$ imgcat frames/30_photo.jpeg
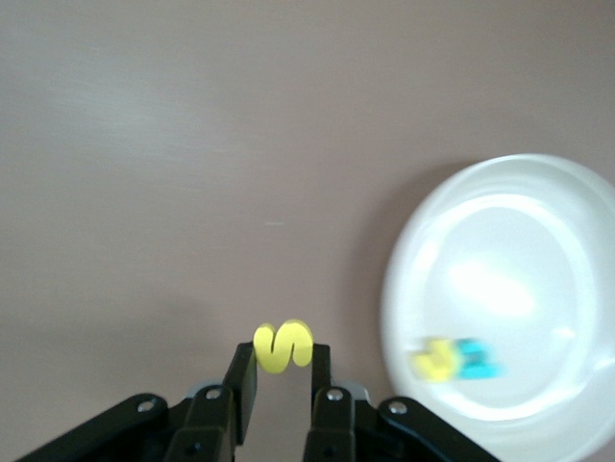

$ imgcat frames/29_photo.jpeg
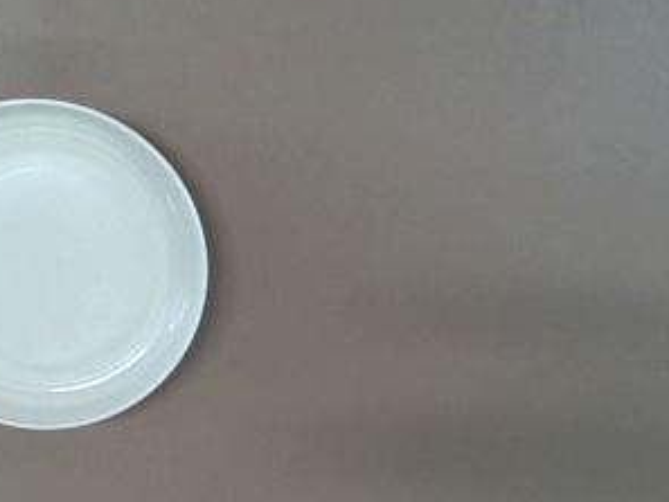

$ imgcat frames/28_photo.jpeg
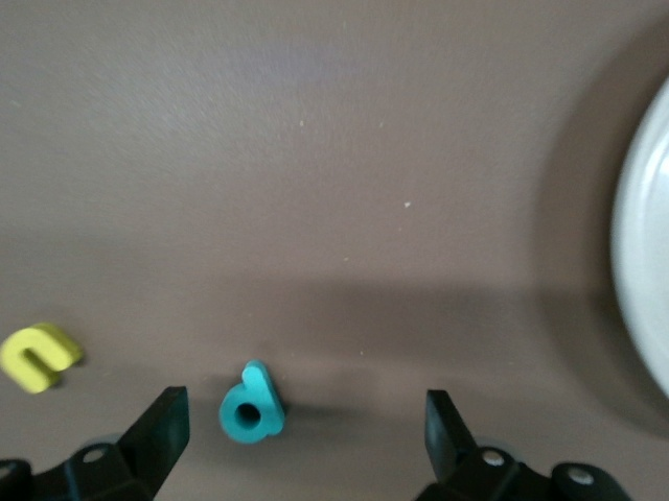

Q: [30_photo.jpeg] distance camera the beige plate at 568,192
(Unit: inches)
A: 10.0 inches
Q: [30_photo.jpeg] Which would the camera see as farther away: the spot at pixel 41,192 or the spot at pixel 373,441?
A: the spot at pixel 41,192
